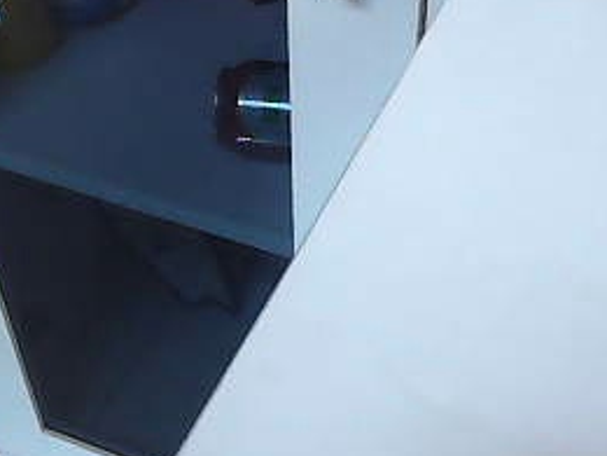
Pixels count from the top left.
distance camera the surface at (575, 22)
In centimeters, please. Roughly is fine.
36 centimeters

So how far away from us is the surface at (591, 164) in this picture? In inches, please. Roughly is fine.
12 inches

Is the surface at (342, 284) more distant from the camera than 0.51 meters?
No

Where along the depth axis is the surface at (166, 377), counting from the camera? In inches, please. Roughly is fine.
41 inches

